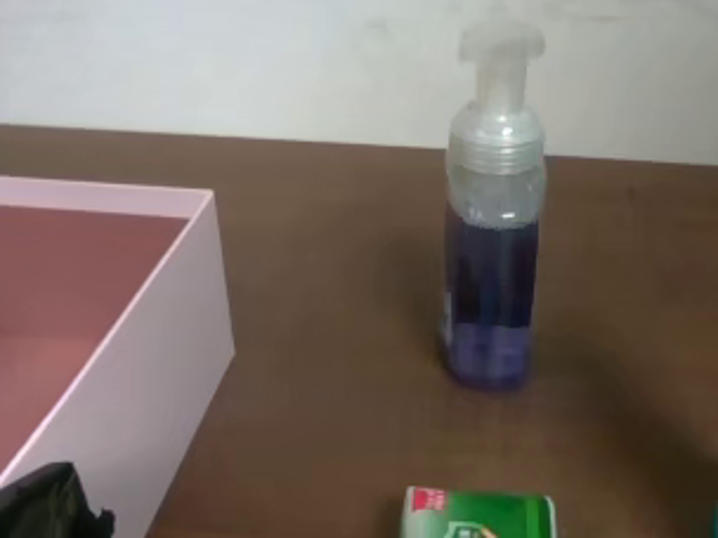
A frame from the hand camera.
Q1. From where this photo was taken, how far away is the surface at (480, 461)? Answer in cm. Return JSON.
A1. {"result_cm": 33.4}

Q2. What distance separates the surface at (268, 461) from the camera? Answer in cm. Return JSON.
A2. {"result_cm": 34.0}

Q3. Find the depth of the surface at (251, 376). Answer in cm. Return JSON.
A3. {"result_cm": 38.9}

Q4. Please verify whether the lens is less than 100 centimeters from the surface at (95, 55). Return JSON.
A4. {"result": true}

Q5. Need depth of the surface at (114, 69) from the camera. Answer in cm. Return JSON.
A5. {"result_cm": 64.0}

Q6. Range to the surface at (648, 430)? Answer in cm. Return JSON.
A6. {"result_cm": 34.4}

